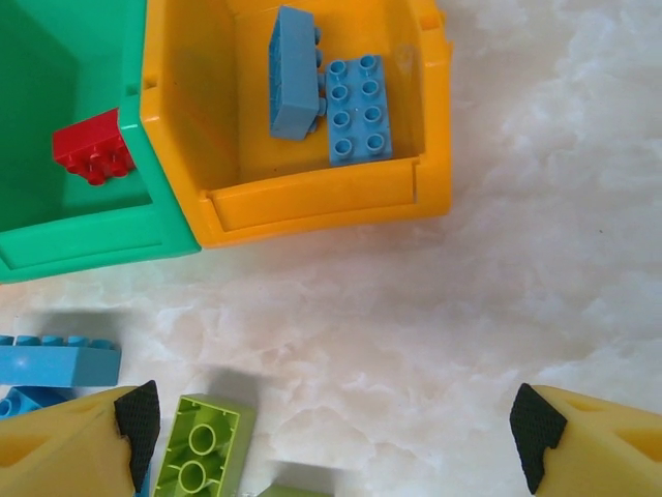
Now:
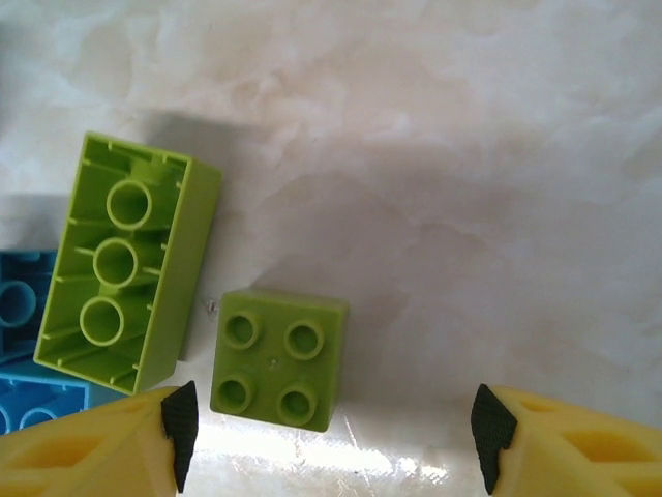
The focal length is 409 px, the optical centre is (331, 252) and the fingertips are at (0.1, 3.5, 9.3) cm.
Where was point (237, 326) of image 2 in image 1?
out of view
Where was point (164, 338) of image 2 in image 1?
out of view
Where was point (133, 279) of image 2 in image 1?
[203, 487]
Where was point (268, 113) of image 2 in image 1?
[283, 369]
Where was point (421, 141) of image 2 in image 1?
[374, 389]
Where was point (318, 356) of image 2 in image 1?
out of view
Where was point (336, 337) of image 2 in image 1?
out of view
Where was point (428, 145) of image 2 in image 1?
[378, 392]
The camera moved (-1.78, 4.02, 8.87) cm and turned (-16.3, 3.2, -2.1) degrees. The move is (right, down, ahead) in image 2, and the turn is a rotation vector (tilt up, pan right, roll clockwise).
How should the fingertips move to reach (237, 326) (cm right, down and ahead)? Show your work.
Same point in image 1: out of view, so can't triangulate
Depth by eye: about 10.4 cm
Right of the camera = (x - centre x) * depth / focal length = (237 - 331) * 10.4 / 409 = -2.4 cm
Down from the camera = (y - centre y) * depth / focal length = (326 - 252) * 10.4 / 409 = 1.9 cm
Offset = (right, down, depth) - fingertips = (-2.4, 1.9, 10.4) - (0.1, 3.5, 9.3) = (-2.5, -1.6, 1.1) cm
Between the fingers? no
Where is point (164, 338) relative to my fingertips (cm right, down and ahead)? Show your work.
Same point in image 1: out of view, so can't triangulate
Depth by eye: about 11.2 cm
Right of the camera = (x - centre x) * depth / focal length = (164 - 331) * 11.2 / 409 = -4.6 cm
Down from the camera = (y - centre y) * depth / focal length = (338 - 252) * 11.2 / 409 = 2.4 cm
Offset = (right, down, depth) - fingertips = (-4.6, 2.4, 11.2) - (0.1, 3.5, 9.3) = (-4.7, -1.1, 1.9) cm
Between the fingers? no
